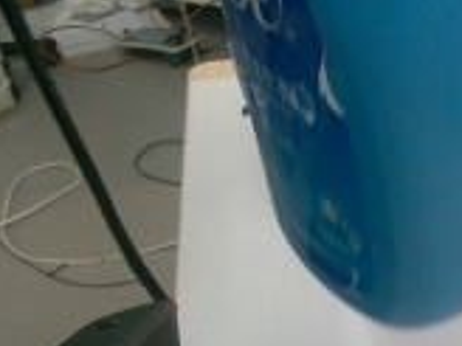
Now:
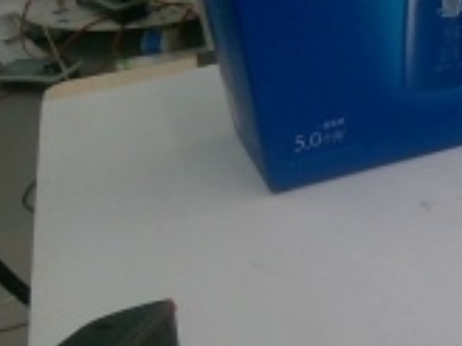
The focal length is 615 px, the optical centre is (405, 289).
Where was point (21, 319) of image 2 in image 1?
[124, 277]
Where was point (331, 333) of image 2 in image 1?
out of view
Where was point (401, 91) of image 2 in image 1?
out of view
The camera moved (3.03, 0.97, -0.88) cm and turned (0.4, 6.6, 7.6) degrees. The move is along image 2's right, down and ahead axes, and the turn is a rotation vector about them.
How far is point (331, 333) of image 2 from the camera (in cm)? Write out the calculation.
In image 1: out of view, so can't triangulate
Depth: about 21.9 cm
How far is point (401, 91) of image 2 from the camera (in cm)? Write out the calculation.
In image 1: out of view, so can't triangulate
Depth: about 27.5 cm
